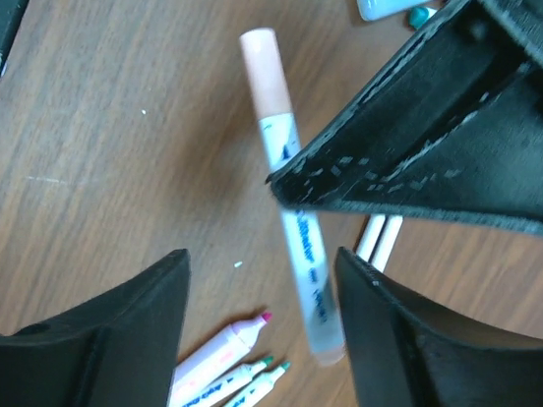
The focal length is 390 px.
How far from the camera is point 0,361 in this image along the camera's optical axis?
4.5 cm

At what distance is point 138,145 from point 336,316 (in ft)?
0.488

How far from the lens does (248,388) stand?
0.274m

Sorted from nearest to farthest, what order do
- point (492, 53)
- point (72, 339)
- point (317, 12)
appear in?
point (72, 339), point (492, 53), point (317, 12)

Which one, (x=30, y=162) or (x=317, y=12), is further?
(x=317, y=12)

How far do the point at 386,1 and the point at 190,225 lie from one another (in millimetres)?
177

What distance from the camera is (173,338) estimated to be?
11.8 cm

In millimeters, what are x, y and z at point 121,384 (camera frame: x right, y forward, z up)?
(-30, 76, -37)

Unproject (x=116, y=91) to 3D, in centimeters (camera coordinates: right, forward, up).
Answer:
(-8.5, 21.1, 6.1)

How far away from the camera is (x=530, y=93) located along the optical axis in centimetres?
9.7

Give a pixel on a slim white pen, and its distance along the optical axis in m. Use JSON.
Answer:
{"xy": [305, 243], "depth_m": 0.137}

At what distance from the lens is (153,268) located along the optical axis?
0.389 feet

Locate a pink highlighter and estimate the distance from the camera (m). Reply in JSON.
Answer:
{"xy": [217, 363], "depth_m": 0.253}

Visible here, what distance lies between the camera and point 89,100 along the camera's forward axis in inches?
8.21

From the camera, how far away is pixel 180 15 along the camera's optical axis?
0.694 feet

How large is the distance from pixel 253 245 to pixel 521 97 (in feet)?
0.598

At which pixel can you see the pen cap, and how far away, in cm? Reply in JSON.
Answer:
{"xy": [264, 66], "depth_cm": 13.1}

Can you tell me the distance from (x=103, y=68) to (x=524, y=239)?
0.339 meters

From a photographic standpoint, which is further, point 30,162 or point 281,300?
point 281,300

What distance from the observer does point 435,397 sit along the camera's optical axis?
0.201 ft
